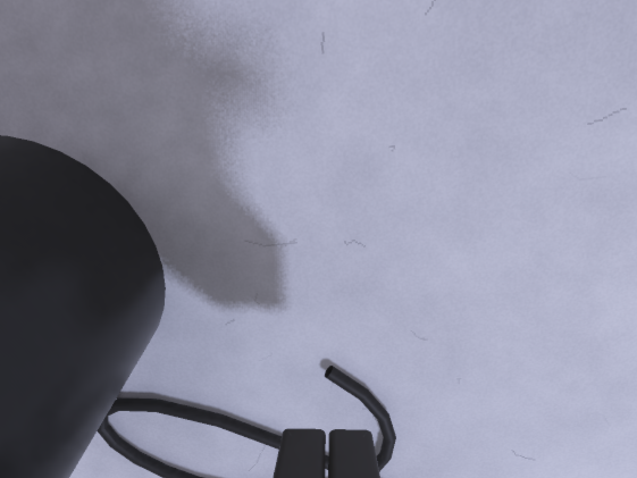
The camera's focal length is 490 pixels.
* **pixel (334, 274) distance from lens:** 0.133 m
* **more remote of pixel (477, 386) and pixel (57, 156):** pixel (477, 386)
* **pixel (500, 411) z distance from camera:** 0.150 m
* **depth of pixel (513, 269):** 0.129 m
